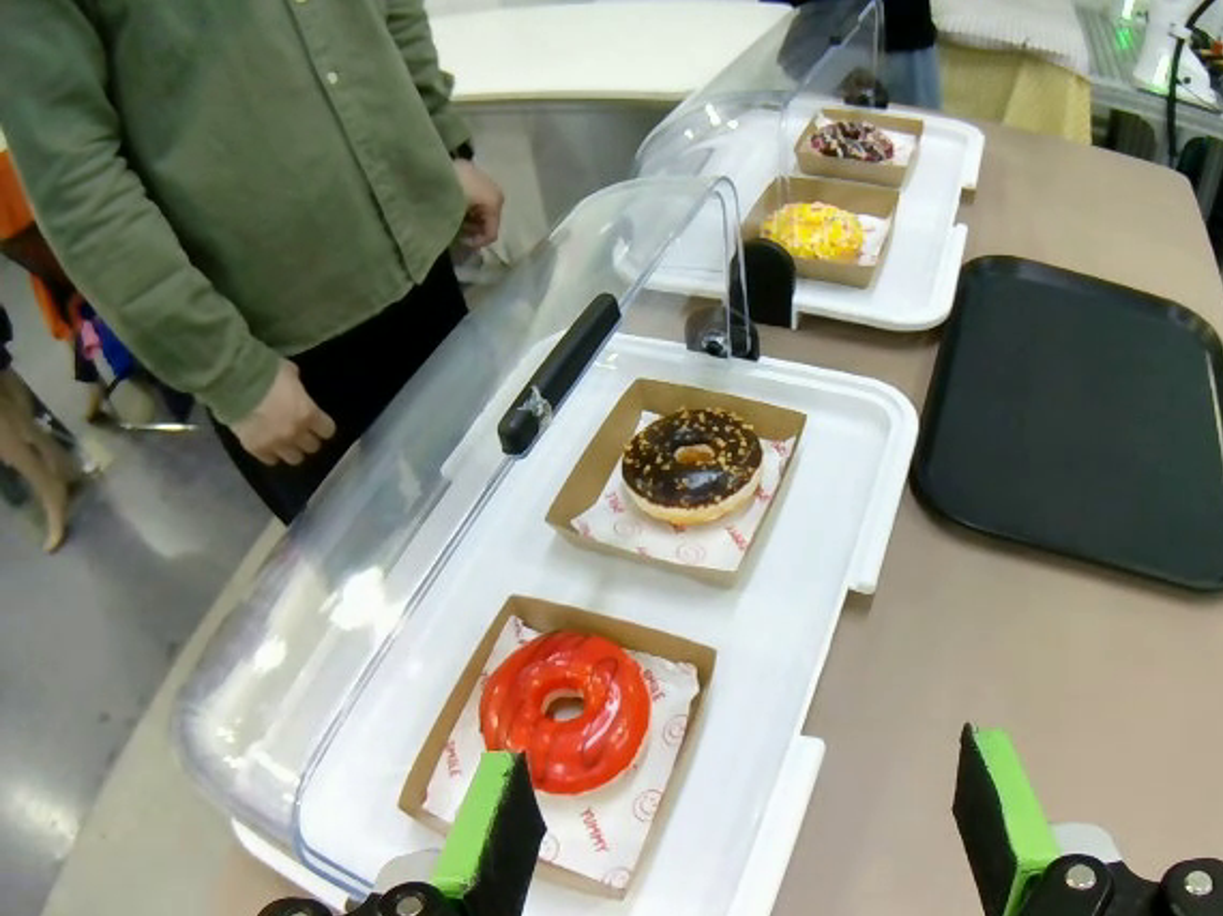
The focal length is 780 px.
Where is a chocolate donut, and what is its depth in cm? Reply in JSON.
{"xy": [694, 464], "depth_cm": 51.3}
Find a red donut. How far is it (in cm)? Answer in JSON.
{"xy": [580, 754], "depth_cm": 37.8}
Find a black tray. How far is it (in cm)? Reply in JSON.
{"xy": [1080, 436], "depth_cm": 54.1}
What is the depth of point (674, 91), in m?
1.034
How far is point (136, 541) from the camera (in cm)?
178.8
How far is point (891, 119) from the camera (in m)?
0.854
